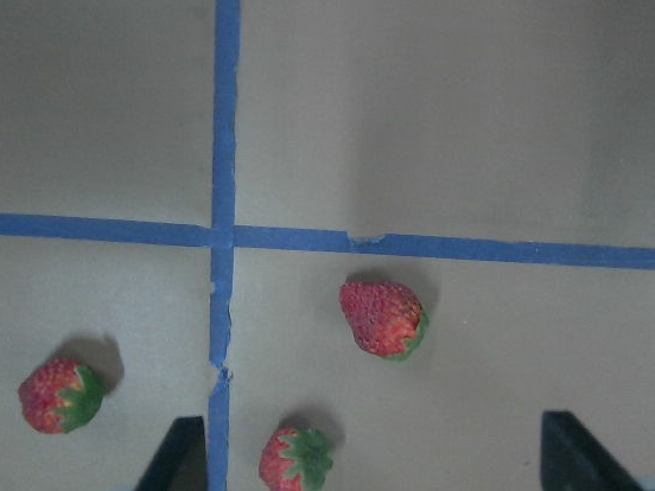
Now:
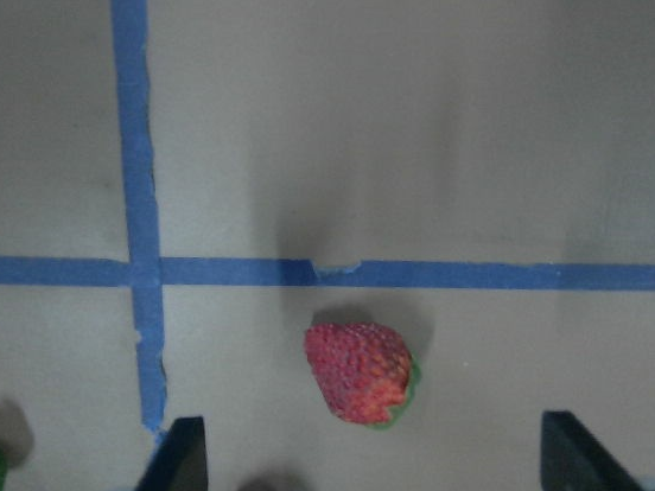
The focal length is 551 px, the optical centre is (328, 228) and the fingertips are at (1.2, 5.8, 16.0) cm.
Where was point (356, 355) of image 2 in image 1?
[380, 300]
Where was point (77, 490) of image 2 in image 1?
[152, 417]
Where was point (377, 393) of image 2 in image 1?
[395, 328]
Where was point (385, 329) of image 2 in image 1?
[401, 285]
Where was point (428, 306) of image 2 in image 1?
[435, 272]
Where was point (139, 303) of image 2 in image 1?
[215, 260]
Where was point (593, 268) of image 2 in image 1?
[565, 247]
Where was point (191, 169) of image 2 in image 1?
[263, 159]
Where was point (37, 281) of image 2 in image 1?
[140, 240]
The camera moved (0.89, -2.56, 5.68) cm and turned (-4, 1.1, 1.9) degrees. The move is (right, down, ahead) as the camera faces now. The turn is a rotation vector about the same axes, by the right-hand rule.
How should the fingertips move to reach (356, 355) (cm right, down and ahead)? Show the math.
Same point in image 1: (380, 300)
Lens distortion: small
Without the rotation = (380, 300) rotated by (4, -1.1, -1.9) degrees = (371, 260)
Shift in y = 260 - 355 = -95 px
Pixels from centre = 260 - 228 = 32 px
Depth = (focal length * move down - pixels from centre * move ahead) / shift = (551 * (-2.56) - 32 * 5.68) / (-95) = (-1410.56 - 181.76) / (-95) = -1592.32 / (-95) = 16.8 cm
Right of the camera = (x - centre x) * depth / focal length = (356 - 328) * 16.8 / 551 = 0.9 cm
Down from the camera = (y - centre y) * depth / focal length = (355 - 228) * 16.8 / 551 = 3.9 cm
Offset = (right, down, depth) - fingertips = (0.9, 3.9, 16.8) - (1.2, 5.8, 16.0) = (-0.3, -1.9, 0.8) cm
Between the fingers? no
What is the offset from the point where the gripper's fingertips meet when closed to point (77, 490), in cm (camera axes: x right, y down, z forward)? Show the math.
Same point in image 1: (152, 417)
Lens distortion: small
Without the rotation = (152, 417) rotated by (4, -1.1, -1.9) degrees = (150, 382)
Shift in y = 382 - 490 = -108 px
Pixels from centre = 382 - 228 = 154 px
Depth = (focal length * move down - pixels from centre * move ahead) / shift = (551 * (-2.56) - 154 * 5.68) / (-108) = (-1410.56 - 874.72) / (-108) = -2285.28 / (-108) = 21.2 cm
Right of the camera = (x - centre x) * depth / focal length = (77 - 328) * 21.2 / 551 = -9.7 cm
Down from the camera = (y - centre y) * depth / focal length = (490 - 228) * 21.2 / 551 = 10.1 cm
Offset = (right, down, depth) - fingertips = (-9.7, 10.1, 21.2) - (1.2, 5.8, 16.0) = (-10.9, 4.3, 5.2) cm
Between the fingers? no
